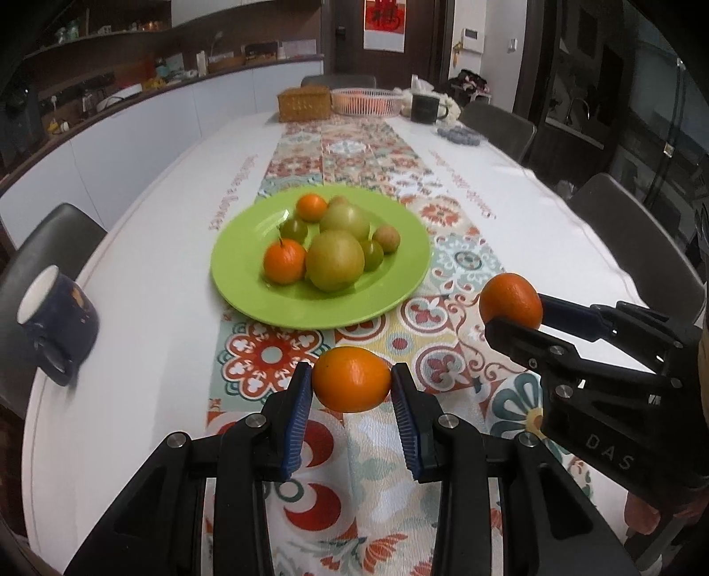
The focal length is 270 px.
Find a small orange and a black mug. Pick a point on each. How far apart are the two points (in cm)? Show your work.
Small orange: at (350, 379), depth ≈ 10.4 cm
Black mug: at (424, 107), depth ≈ 64.8 cm
Offset in the image plane ≈ 65.5 cm
Depth offset = 64.8 − 10.4 = 54.4 cm
Total distance = √(offset in the image plane² + depth offset²) = √(65.5² + 54.4²) = 85.1 cm
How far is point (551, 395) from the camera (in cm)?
6.9
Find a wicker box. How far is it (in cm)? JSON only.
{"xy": [309, 103], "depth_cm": 63.7}
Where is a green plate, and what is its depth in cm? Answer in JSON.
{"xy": [299, 305], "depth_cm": 21.3}
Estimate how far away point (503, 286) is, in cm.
13.3
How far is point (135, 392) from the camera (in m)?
0.168
